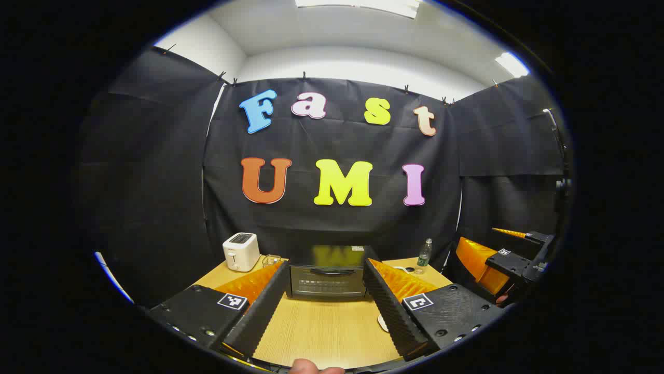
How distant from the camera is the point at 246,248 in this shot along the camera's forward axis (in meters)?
0.591

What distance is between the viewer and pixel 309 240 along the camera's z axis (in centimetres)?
87.1

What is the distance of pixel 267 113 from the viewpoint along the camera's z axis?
873mm

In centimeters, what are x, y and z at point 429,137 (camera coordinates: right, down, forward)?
(65.8, -40.7, 91.5)

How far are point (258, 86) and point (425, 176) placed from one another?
1304 mm

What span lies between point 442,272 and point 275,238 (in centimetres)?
118.4

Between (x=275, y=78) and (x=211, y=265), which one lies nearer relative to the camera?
(x=211, y=265)

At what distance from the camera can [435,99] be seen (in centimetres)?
90.5

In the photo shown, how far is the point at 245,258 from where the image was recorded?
0.574 metres

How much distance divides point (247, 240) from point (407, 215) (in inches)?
34.22

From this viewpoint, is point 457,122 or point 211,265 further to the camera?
point 457,122

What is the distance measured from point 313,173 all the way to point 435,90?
130.0 cm

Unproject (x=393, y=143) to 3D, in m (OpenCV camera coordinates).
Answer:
(0.381, -0.338, 0.930)

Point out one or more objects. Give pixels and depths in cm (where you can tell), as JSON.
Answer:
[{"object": "white toaster", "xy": [241, 251], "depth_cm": 56.3}, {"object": "bottle", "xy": [424, 255], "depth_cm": 59.4}, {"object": "small glass", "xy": [269, 260]}, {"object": "wooden table", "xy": [321, 333]}, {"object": "dark electric oven", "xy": [326, 280], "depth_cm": 43.7}]

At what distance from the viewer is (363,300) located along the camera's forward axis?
1.482 feet

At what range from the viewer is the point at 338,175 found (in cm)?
91.0

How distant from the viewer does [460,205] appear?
2.803 ft
